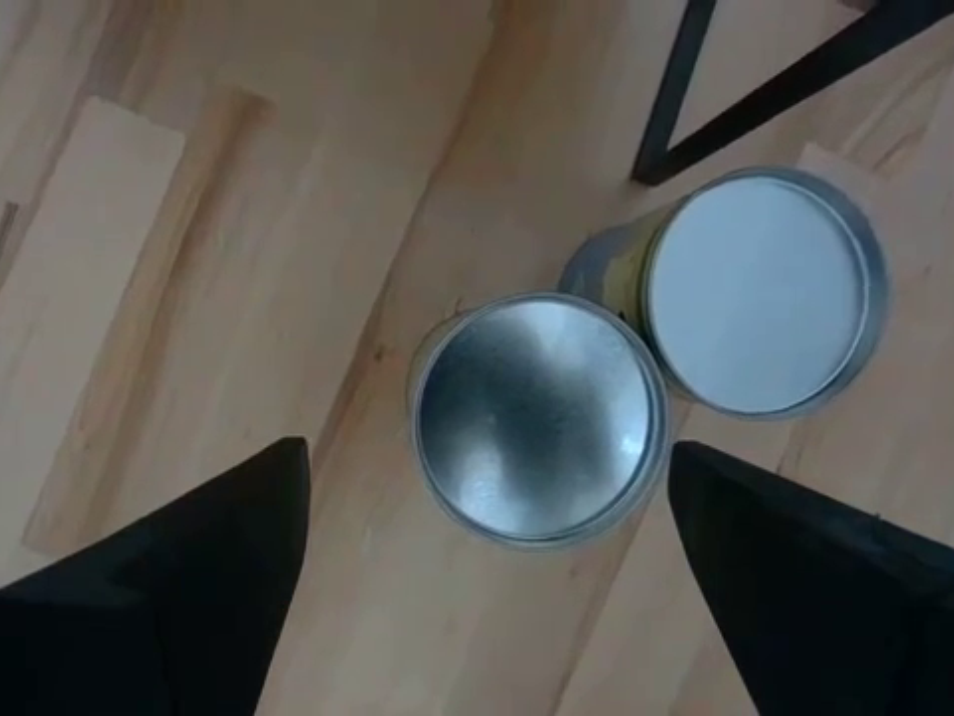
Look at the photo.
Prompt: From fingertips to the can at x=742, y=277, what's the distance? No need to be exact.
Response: roughly 10 cm

